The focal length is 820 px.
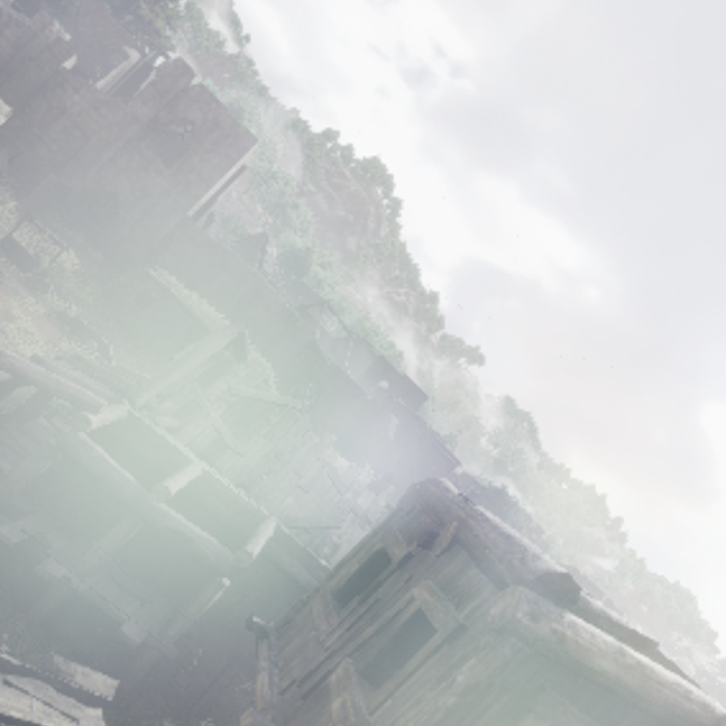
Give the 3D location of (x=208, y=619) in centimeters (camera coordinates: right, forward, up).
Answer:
(-374, 2043, -648)

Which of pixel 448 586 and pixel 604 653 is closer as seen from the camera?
pixel 604 653

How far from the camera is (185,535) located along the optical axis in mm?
18400

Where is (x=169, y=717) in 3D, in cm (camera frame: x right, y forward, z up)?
(-455, 1955, -858)

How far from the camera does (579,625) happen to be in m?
6.43

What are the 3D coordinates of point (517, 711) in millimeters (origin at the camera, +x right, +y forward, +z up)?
(1290, 6388, -2924)

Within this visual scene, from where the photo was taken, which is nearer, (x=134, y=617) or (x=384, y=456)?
(x=134, y=617)

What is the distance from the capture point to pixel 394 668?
25.5 feet

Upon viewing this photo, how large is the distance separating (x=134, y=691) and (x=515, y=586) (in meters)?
15.5

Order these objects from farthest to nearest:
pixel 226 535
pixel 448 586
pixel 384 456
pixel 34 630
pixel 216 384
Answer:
1. pixel 384 456
2. pixel 216 384
3. pixel 226 535
4. pixel 34 630
5. pixel 448 586

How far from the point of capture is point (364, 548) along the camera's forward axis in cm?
1069

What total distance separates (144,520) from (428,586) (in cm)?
1189

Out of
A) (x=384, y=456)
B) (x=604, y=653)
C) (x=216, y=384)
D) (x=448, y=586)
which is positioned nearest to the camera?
(x=604, y=653)

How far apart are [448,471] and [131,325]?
138 feet

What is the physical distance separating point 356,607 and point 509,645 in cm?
320

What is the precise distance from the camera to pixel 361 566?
1009 centimetres

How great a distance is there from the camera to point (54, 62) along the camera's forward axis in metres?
50.2

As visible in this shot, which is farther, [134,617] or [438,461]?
[438,461]

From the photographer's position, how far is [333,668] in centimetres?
808

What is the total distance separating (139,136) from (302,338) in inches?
559

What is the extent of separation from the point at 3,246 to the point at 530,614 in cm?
3760

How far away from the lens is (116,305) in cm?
4330

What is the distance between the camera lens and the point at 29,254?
39.4m
